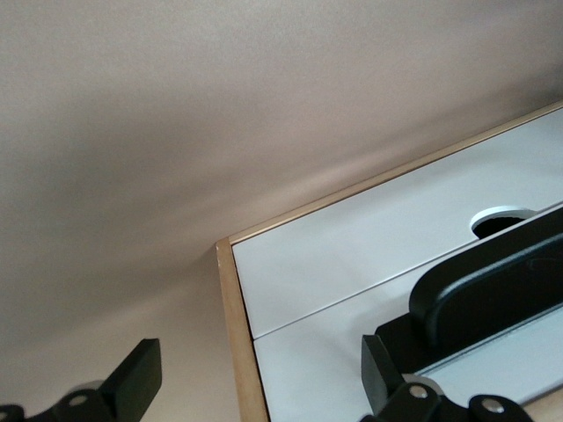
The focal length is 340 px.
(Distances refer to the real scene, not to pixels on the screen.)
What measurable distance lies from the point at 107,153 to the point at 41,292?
0.411ft

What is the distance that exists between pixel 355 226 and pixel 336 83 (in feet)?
0.350

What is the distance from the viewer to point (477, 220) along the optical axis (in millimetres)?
227

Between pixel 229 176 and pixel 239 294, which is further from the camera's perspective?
pixel 229 176

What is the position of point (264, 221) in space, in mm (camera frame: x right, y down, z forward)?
(-17, 5, 284)

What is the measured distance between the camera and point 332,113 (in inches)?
10.18

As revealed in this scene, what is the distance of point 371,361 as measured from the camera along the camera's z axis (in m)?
0.131

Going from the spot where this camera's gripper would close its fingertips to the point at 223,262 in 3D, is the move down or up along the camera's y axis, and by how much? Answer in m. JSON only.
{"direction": "up", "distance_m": 0.025}

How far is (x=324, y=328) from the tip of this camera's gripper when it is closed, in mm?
43

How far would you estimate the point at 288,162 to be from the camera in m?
0.266

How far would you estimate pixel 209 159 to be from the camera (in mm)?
248

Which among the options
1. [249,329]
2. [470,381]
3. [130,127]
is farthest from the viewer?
[130,127]

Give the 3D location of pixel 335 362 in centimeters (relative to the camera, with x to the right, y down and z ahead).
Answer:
(2.6, 7.6, 17.4)

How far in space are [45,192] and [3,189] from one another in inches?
0.91

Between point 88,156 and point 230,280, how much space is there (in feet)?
0.418

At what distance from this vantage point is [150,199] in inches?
9.85

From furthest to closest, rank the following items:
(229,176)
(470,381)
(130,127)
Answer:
(229,176) → (130,127) → (470,381)

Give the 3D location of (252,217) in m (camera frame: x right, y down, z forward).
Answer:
(-0.026, 0.002, 0.279)

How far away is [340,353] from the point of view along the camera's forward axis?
0.581ft

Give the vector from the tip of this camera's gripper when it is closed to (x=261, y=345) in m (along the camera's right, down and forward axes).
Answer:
(-0.002, 0.012, 0.028)

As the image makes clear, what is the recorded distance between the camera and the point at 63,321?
27.5 centimetres

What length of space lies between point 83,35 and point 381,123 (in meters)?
0.212

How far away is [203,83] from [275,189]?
0.095m

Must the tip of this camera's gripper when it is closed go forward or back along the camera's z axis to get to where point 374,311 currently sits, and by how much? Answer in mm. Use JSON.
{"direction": "forward", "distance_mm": 28}

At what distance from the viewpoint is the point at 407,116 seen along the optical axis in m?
0.276

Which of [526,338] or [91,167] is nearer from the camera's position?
[526,338]

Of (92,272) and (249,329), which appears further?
(92,272)
